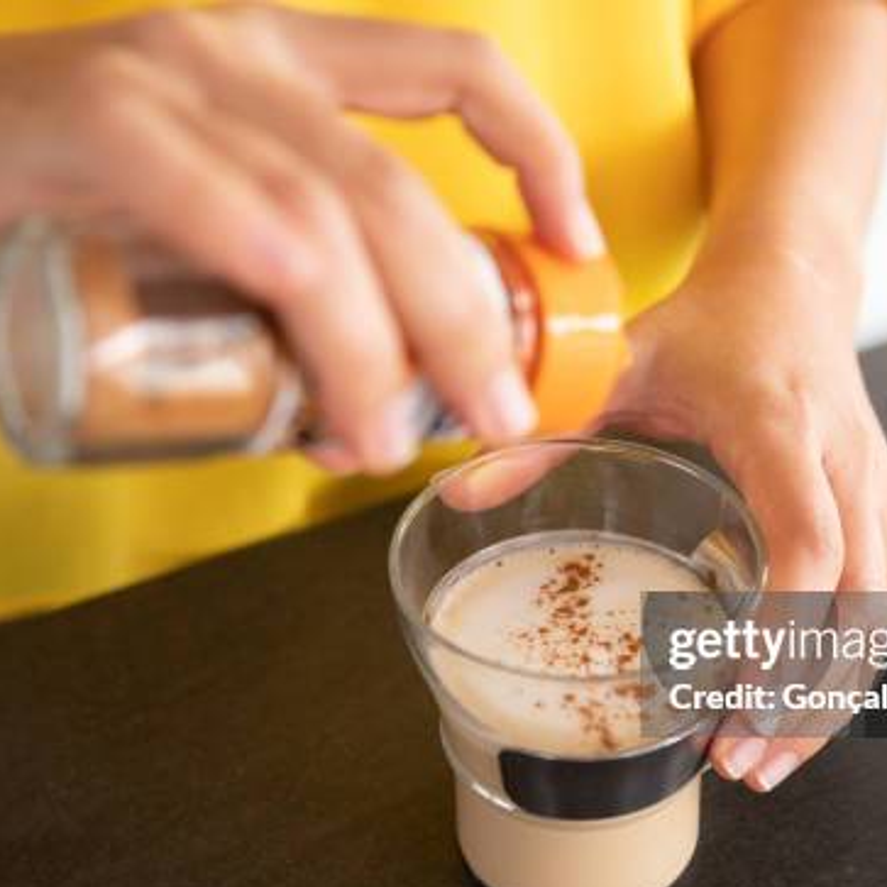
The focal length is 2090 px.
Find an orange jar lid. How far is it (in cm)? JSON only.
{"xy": [565, 328], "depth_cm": 41.2}
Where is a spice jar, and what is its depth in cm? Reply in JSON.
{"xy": [230, 355], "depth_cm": 38.4}
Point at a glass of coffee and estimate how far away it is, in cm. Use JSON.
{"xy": [565, 660], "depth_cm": 49.3}
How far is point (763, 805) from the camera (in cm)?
54.0
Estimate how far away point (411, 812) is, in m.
0.534
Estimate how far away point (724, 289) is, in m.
0.573
